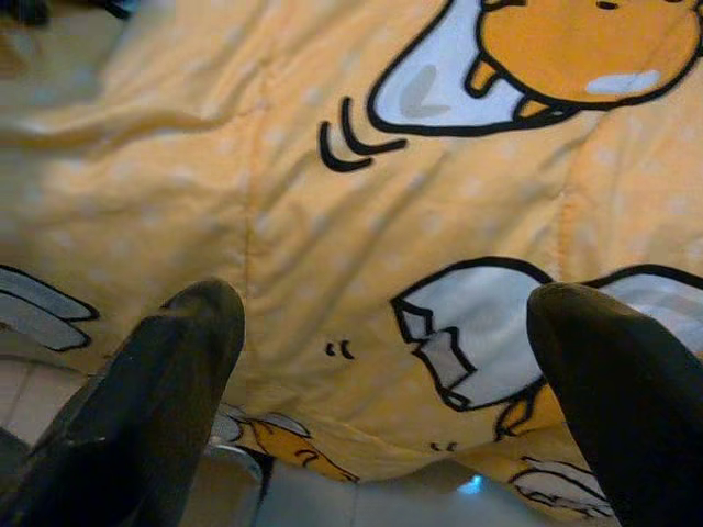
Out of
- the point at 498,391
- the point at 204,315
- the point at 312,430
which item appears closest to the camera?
the point at 204,315

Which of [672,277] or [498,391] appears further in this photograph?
[498,391]

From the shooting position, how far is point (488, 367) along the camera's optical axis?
0.882 ft

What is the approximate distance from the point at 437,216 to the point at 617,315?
0.495 ft

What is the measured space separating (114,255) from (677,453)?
0.26m

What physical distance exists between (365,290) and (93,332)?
0.650 ft

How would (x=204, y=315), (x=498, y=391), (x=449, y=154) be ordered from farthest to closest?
(x=498, y=391) > (x=449, y=154) > (x=204, y=315)

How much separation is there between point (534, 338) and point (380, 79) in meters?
0.17

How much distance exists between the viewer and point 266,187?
8.76 inches

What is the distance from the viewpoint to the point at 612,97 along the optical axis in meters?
0.23

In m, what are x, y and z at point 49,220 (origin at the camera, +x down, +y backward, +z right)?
(-0.022, -0.234, -0.159)

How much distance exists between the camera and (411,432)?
1.104 feet

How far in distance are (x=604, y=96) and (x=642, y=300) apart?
110 mm

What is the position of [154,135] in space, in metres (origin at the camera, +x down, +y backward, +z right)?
(-0.063, -0.222, -0.099)

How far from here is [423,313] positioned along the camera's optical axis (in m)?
0.25

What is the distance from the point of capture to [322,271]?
241mm

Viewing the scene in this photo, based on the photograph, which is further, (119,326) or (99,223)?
(119,326)

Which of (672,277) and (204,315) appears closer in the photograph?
(204,315)

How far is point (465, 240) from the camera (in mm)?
227

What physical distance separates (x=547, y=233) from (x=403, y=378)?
0.437 feet

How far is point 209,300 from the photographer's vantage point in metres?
0.09

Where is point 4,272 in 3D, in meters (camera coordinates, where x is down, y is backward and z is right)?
(0.007, -0.262, -0.204)

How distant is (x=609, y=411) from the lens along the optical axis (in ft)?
0.25
